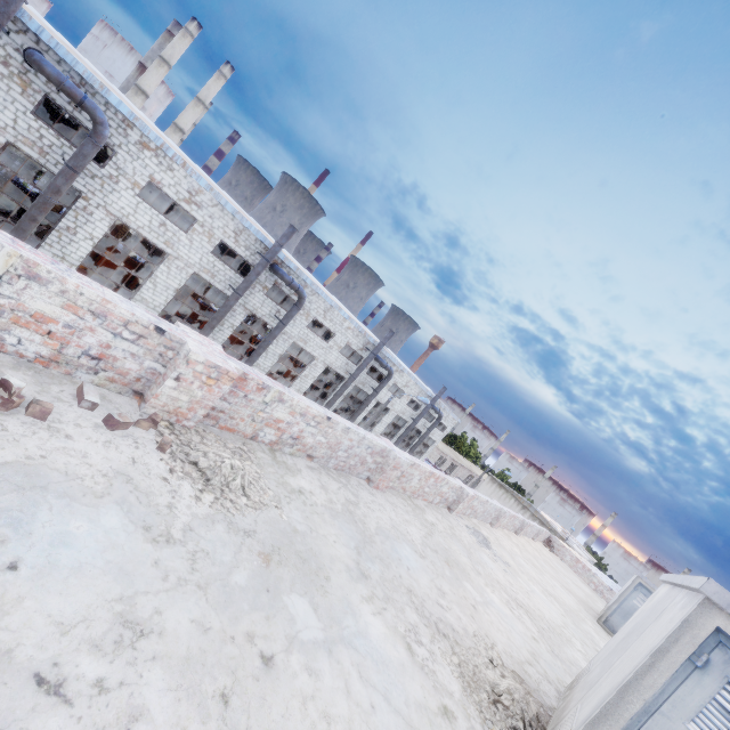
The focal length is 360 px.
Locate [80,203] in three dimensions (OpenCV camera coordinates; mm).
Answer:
(-13669, -7752, 17531)

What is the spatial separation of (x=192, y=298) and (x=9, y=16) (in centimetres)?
2499

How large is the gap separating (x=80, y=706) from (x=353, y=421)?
3480 centimetres

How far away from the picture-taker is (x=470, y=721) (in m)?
3.32

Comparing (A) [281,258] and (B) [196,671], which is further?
(A) [281,258]

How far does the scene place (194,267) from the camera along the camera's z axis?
21859 millimetres

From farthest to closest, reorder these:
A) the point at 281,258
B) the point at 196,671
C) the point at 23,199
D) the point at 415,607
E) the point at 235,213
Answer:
the point at 23,199
the point at 281,258
the point at 235,213
the point at 415,607
the point at 196,671

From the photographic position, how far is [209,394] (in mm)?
3945

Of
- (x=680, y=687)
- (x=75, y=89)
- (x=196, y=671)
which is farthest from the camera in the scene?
(x=75, y=89)

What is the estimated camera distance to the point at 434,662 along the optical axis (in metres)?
3.69

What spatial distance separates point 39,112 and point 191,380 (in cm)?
3719

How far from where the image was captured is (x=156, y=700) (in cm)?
175

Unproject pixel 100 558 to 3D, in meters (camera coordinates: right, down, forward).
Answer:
(-1.54, 1.13, 2.13)

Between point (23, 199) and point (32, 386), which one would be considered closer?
point (32, 386)

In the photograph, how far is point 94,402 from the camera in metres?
3.09

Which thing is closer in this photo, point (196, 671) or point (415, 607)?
point (196, 671)

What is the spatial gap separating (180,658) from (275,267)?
24.1 meters

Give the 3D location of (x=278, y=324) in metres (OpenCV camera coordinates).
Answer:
(-6.11, -2.87, 25.91)

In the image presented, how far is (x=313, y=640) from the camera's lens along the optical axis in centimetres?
277

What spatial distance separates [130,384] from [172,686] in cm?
265

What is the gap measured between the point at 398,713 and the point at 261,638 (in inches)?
50.9

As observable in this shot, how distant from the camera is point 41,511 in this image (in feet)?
6.91

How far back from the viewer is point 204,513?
3070mm
